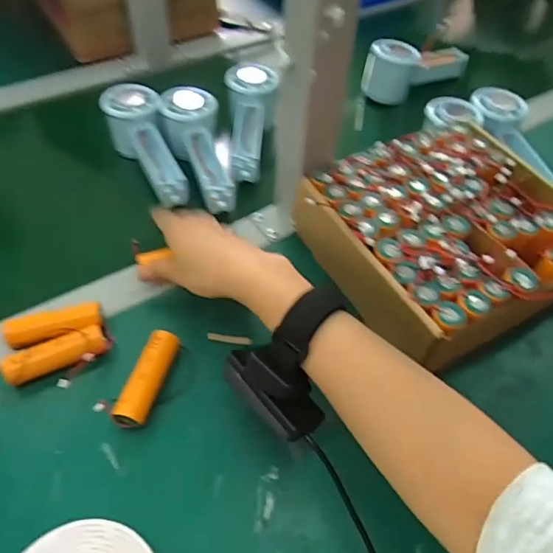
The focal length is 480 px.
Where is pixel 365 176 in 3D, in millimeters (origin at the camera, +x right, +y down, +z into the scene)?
(76, -86, 414)

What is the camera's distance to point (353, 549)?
30.5 centimetres

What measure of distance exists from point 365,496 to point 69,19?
61.5 cm

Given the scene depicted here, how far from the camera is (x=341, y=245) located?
38.9 cm

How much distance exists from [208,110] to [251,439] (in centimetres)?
34.1

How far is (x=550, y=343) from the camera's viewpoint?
0.416m

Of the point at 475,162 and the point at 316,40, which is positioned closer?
the point at 316,40

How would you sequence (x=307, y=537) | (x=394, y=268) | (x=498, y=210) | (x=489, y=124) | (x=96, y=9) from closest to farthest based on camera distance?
(x=307, y=537) → (x=394, y=268) → (x=498, y=210) → (x=489, y=124) → (x=96, y=9)

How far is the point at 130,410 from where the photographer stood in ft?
1.116

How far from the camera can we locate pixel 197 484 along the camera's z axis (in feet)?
1.068

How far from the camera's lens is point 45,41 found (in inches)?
31.05

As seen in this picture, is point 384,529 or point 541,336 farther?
point 541,336

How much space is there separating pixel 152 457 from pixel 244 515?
2.96 inches

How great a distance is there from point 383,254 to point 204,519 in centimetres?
22.2

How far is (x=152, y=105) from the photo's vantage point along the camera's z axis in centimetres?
50.5

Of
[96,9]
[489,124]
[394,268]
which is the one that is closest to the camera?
[394,268]

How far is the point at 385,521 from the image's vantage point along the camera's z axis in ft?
1.037

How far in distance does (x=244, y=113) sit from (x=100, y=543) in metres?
0.428

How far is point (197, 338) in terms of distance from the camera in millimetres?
398

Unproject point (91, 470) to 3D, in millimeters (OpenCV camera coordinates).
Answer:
(-128, 134, 333)

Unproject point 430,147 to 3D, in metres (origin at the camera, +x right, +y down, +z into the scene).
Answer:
(0.141, -0.118, 0.443)

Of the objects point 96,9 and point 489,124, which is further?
point 96,9

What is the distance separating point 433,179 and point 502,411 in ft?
0.654
